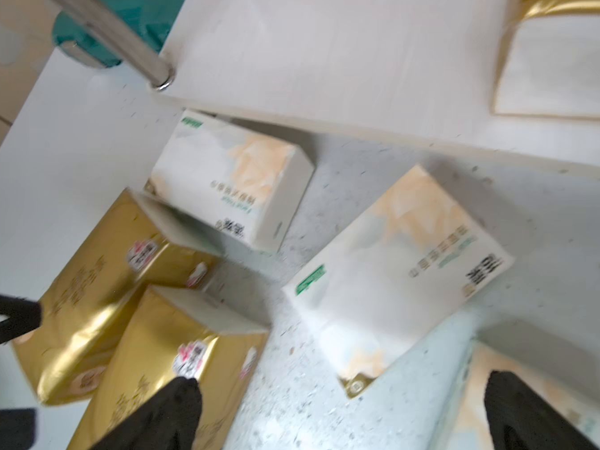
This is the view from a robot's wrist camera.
Input: Would the gold tissue pack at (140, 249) mostly fit inside a crop of the image's right half?
(A) no
(B) yes
Output: (A)
Input: To tow the gold tissue pack toward the nearer side edge of the picture, do you pull it right?
(A) yes
(B) no
Output: (B)
